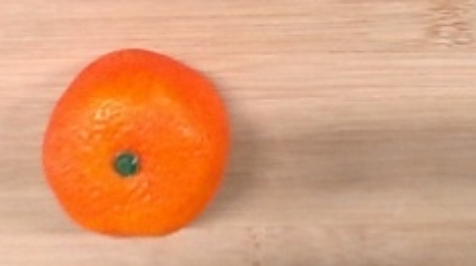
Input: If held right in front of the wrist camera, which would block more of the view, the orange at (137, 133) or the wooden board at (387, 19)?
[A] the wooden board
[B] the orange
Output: A
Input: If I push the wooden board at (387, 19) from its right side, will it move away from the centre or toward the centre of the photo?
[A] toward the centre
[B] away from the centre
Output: A
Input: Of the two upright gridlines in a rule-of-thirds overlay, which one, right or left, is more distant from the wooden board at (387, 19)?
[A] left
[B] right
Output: A
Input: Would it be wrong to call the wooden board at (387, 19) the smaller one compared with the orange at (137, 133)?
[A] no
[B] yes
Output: B
